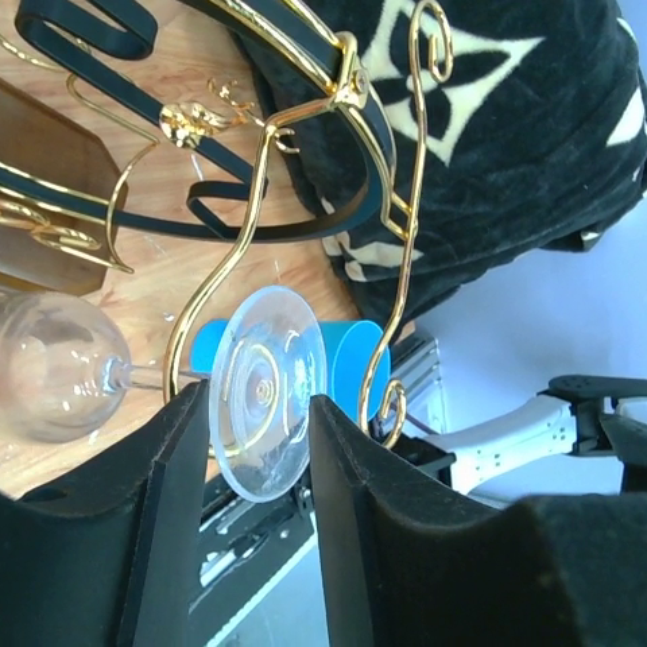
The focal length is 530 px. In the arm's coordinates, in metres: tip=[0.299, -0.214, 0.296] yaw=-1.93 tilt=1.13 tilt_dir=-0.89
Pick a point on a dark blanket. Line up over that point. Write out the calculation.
Dark blanket: at (549, 140)
Going straight down, the gripper lands at: (240, 391)
Gap right in the picture ≈ 0.386 m
Gap up in the picture ≈ 0.194 m
Picture right, in the arm's axes = (cos(yaw), sin(yaw)) = (cos(-1.93), sin(-1.93)) = (-0.352, -0.936)
Picture up, in the arm's axes = (-sin(yaw), cos(yaw)) = (0.936, -0.352)
Move = gap right × picture right + gap up × picture up = 0.386 × (-0.352, -0.936) + 0.194 × (0.936, -0.352) = (0.046, -0.430) m
Goal = tip + move = (0.299, -0.214) + (0.046, -0.430) = (0.345, -0.644) m
Length of the move = √(0.046² + (-0.430)²) = 0.432 m
Lined up to begin with (within 0.02 m)? 0.432 ≥ 0.02, so no
